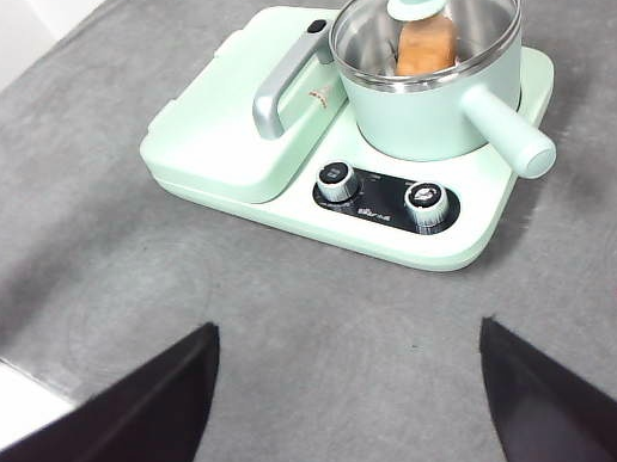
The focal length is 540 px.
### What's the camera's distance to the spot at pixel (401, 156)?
0.471 metres

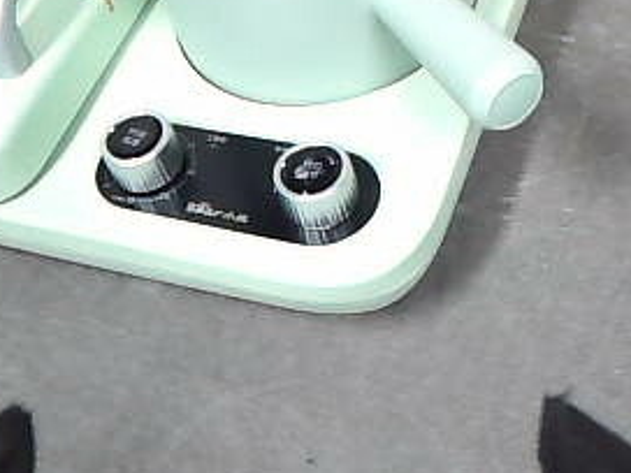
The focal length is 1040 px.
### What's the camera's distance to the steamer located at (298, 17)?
0.430 metres

